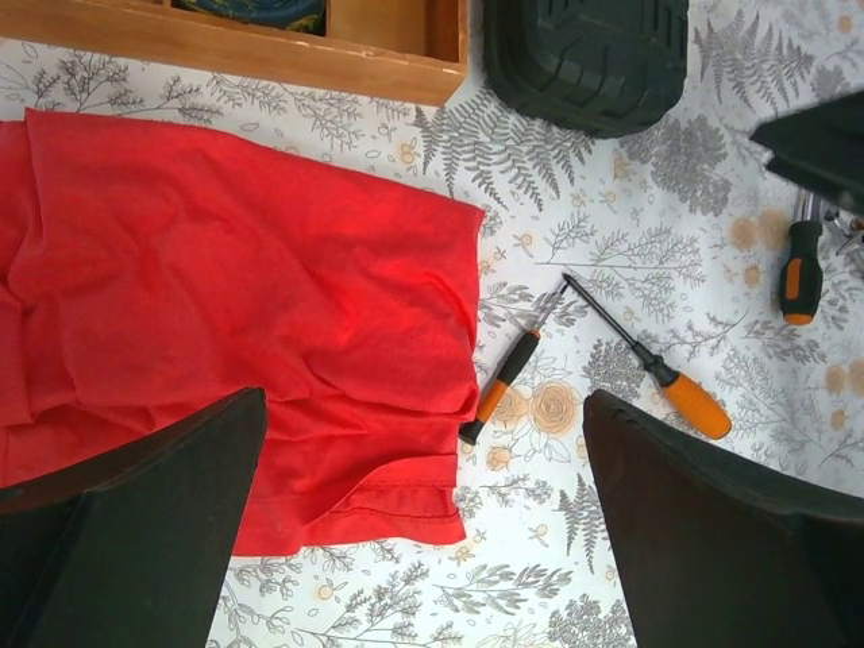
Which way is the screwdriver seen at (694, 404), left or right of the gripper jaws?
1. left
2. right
2
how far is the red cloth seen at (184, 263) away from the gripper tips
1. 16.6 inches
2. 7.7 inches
2
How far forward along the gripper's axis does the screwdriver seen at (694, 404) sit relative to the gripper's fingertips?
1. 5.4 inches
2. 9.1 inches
1
